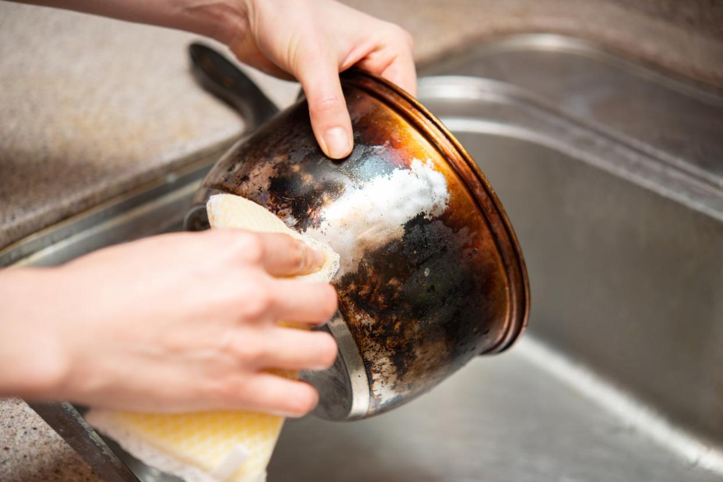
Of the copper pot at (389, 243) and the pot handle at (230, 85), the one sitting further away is the pot handle.
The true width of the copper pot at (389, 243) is 0.158 meters.
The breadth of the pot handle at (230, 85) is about 0.027 meters.
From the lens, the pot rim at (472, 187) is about 0.490 meters away.
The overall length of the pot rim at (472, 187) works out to 0.159 meters.
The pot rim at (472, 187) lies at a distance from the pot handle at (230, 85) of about 0.304 meters.
